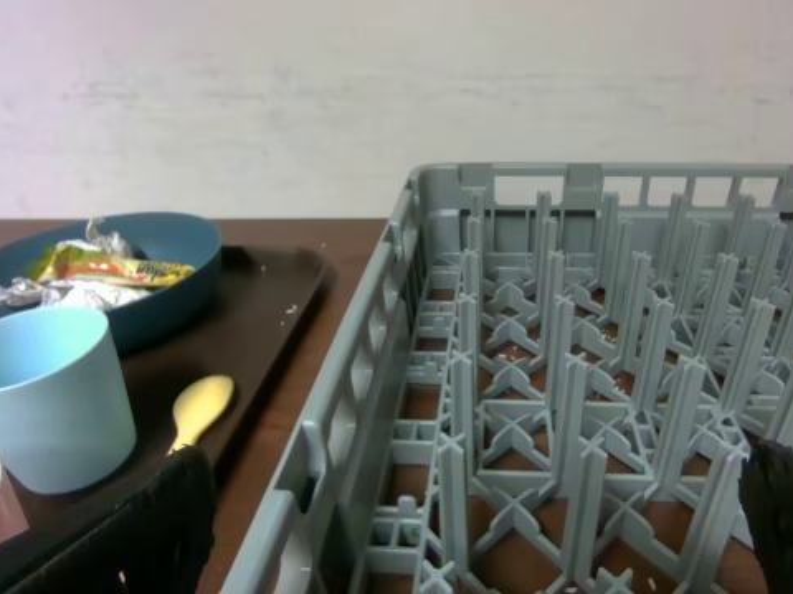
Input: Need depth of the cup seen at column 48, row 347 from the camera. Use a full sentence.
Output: The depth of the cup seen at column 48, row 347 is 0.301m.
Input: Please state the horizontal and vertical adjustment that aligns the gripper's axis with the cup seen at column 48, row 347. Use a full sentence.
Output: The alignment correction needed for the cup seen at column 48, row 347 in the gripper's frame is 0.238m left and 0.081m down.
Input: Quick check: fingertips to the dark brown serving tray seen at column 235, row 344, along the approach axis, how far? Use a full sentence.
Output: To be level with the dark brown serving tray, the gripper must still advance 0.284m.
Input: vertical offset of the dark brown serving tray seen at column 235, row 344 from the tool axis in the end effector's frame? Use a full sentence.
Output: In the tool frame, the vertical correction needed to align with the dark brown serving tray seen at column 235, row 344 is 0.133m down.
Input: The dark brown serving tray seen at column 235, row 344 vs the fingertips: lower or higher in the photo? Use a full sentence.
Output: In the photo, the dark brown serving tray seen at column 235, row 344 appears higher than the fingertips.
